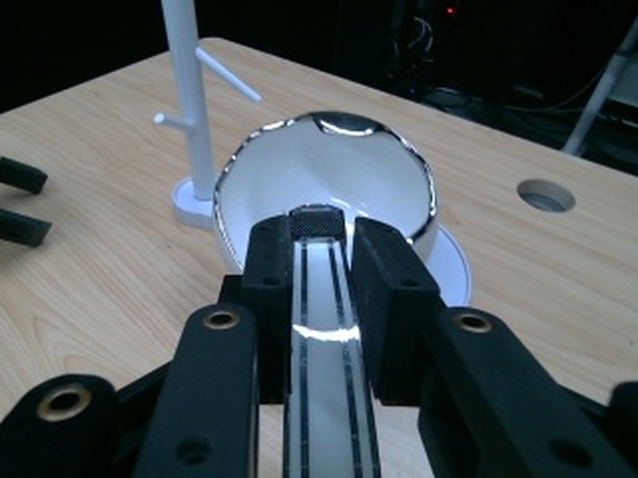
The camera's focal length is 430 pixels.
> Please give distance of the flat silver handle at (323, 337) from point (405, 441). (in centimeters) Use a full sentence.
A string stretched from the flat silver handle at (323, 337) to point (405, 441) would measure 19.0 cm.
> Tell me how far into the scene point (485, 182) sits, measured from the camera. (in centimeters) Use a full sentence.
Point (485, 182) appears at a camera distance of 42.5 cm.
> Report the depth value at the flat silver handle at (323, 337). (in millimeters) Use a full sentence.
From the lens, the flat silver handle at (323, 337) is about 85 mm away.
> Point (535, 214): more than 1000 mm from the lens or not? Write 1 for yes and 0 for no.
0
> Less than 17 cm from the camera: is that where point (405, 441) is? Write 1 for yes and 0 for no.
0
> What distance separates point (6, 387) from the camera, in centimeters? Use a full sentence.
In this image, the depth of point (6, 387) is roughly 24.9 cm.
